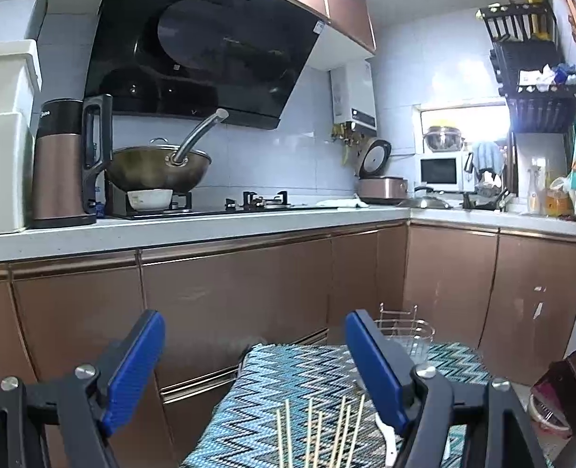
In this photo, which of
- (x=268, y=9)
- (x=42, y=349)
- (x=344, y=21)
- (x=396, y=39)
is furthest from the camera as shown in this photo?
(x=396, y=39)

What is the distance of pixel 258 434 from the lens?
1.325ft

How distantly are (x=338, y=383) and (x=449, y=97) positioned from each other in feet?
6.029

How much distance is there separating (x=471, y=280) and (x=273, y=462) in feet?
3.668

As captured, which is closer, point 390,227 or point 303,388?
point 303,388

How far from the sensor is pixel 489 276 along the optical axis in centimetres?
101.1

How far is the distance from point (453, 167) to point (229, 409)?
68.04 inches

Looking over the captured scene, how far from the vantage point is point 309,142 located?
1.609 metres

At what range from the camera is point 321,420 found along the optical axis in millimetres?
439

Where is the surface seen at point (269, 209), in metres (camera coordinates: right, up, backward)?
(-0.055, 0.074, -0.862)

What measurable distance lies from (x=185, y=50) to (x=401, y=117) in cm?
155.4

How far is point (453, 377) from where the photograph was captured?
519mm

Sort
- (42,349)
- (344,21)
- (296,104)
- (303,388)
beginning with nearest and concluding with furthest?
(42,349) → (303,388) → (344,21) → (296,104)

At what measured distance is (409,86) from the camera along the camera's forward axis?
1.719 m

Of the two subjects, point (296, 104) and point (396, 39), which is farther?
point (396, 39)

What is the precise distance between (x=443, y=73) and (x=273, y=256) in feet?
5.822

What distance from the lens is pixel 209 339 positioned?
62.3 centimetres

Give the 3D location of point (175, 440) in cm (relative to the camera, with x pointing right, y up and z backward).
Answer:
(-27.1, -53.3, -56.1)

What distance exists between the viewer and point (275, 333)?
766 millimetres

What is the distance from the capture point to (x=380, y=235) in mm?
1105

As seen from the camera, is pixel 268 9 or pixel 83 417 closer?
pixel 83 417

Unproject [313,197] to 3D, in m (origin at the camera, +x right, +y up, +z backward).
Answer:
(0.147, 0.210, -1.664)

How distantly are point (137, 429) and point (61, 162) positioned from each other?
615mm
